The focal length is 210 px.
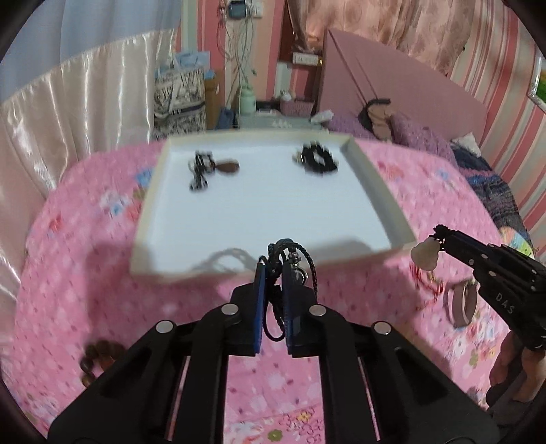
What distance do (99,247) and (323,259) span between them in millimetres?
281

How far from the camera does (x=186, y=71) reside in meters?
0.628

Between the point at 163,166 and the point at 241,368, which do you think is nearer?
the point at 241,368

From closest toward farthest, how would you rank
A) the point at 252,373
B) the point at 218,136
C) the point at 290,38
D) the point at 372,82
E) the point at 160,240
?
the point at 252,373
the point at 160,240
the point at 218,136
the point at 290,38
the point at 372,82

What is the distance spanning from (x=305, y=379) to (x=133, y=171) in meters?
0.371

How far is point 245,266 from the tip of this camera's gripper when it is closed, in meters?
0.098

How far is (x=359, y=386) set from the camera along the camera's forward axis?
0.039 metres

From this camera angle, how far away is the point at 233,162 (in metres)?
0.311

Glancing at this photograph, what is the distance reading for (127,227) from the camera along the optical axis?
22.6 cm

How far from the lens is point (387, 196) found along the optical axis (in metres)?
0.280

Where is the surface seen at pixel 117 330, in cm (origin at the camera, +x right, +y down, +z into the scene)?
(-16.5, 11.9, 15.5)

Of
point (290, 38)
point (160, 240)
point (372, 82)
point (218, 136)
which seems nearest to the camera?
point (160, 240)

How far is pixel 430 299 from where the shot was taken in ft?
0.687

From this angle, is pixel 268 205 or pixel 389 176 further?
pixel 389 176

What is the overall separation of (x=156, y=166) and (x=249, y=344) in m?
0.275

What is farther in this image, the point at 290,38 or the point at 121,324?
the point at 290,38

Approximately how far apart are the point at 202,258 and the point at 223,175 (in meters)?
0.136

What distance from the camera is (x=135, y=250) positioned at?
0.182 m

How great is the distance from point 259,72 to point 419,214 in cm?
111.7

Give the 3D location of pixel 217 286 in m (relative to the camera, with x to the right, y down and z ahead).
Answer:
(-0.057, 0.071, 0.206)

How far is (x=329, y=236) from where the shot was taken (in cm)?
25.8

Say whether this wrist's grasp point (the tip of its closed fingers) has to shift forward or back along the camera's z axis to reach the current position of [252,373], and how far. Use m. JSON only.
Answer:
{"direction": "forward", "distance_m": 0.025}

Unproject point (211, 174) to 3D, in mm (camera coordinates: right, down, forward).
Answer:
(-92, -65, 304)

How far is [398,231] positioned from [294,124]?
96.6cm

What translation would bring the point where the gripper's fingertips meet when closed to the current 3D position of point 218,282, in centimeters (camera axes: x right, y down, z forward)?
(-5.5, 3.1, 7.4)

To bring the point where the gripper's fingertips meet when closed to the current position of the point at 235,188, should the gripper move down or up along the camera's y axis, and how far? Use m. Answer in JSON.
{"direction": "up", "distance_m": 0.076}

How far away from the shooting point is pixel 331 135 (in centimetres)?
36.0
